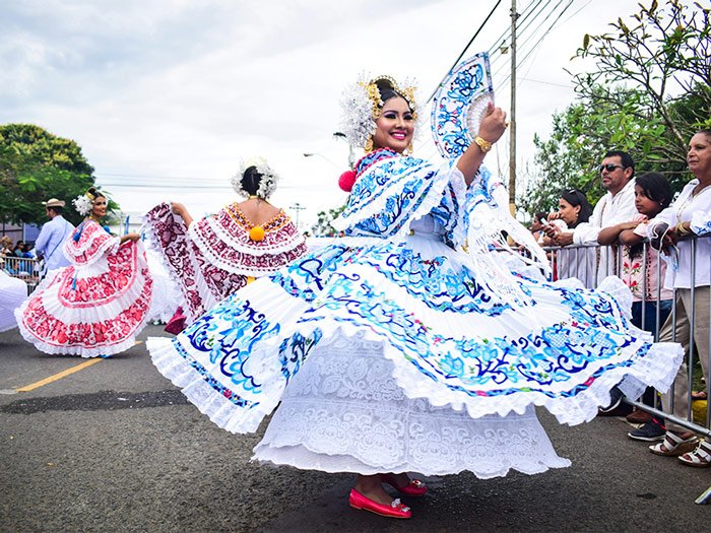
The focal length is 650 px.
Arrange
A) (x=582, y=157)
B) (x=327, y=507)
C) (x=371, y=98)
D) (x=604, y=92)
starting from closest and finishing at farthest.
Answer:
(x=327, y=507), (x=371, y=98), (x=604, y=92), (x=582, y=157)

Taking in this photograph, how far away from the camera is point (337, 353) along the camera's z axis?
2.75 m

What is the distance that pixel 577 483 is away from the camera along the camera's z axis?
345 centimetres

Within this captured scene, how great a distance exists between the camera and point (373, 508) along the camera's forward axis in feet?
9.36

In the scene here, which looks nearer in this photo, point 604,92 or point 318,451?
point 318,451

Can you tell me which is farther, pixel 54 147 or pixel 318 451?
pixel 54 147

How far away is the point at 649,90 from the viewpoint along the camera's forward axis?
6031 mm

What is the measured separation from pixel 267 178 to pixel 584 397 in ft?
13.8

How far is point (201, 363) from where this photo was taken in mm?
2807

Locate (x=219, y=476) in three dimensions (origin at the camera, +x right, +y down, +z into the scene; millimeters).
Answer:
(-728, 1129, 3490)

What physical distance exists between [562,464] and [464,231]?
1102 millimetres

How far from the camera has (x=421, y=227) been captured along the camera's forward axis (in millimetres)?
3129

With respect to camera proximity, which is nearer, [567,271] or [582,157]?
[567,271]

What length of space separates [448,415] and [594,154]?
637cm

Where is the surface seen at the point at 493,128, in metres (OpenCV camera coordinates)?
(0.60, -0.60, 2.81)

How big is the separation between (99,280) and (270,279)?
568 centimetres

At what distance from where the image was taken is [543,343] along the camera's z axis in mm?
2814

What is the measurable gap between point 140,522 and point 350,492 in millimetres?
965

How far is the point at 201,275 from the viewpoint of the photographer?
5.98m

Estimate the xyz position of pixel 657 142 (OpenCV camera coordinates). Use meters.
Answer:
(2.91, -1.19, 6.25)

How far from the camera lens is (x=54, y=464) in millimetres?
3633

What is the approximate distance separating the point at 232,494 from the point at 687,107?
938 centimetres

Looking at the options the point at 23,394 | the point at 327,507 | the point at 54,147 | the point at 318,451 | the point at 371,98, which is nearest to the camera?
the point at 318,451
